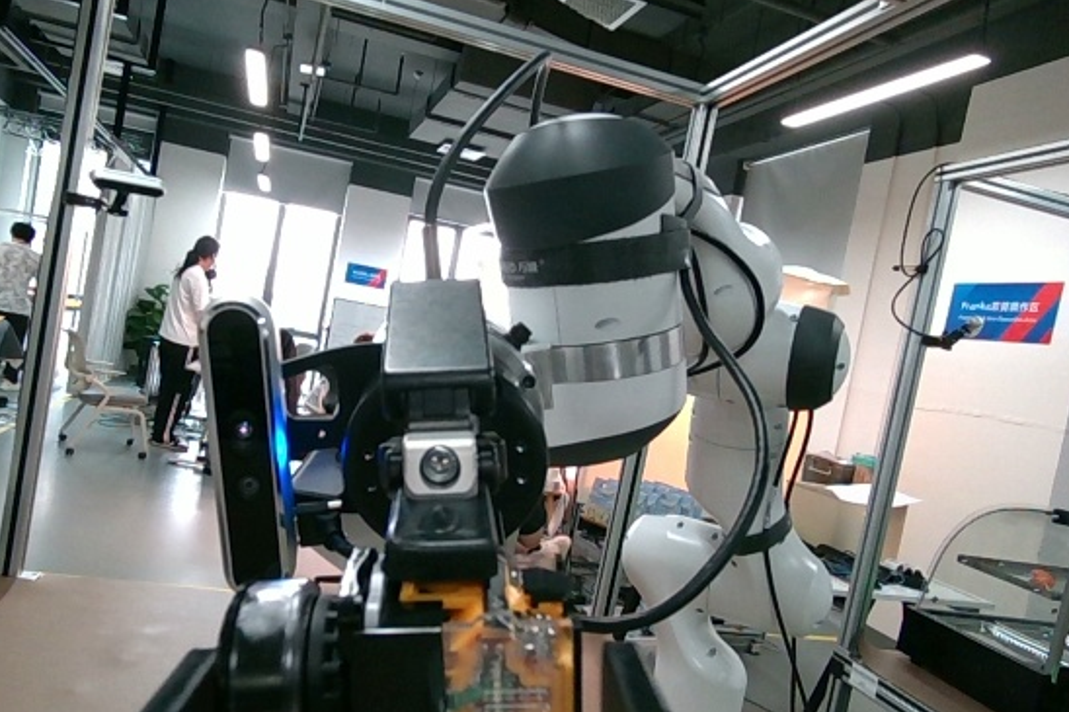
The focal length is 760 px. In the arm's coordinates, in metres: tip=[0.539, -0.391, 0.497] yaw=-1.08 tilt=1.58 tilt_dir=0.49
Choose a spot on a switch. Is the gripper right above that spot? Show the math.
Switch: at (459, 675)
Going straight down, the gripper lands at: (417, 668)
Gap right in the picture ≈ 0.008 m
Gap up in the picture ≈ -0.020 m
Picture right, in the arm's axes = (cos(yaw), sin(yaw)) = (cos(-1.08), sin(-1.08)) = (0.471, -0.882)
Picture up, in the arm's axes = (-sin(yaw), cos(yaw)) = (0.882, 0.471)
Move = gap right * picture right + gap up * picture up = 0.008 * (0.471, -0.882) + (-0.020) * (0.882, 0.471) = (-0.014, -0.016) m
New position = tip + move = (0.539, -0.391) + (-0.014, -0.016) = (0.525, -0.407) m
Length of the move = sqrt((-0.014)^2 + (-0.016)^2) = 0.021 m
Lined up (within 0.02 m)? 0.021 >= 0.02, so no
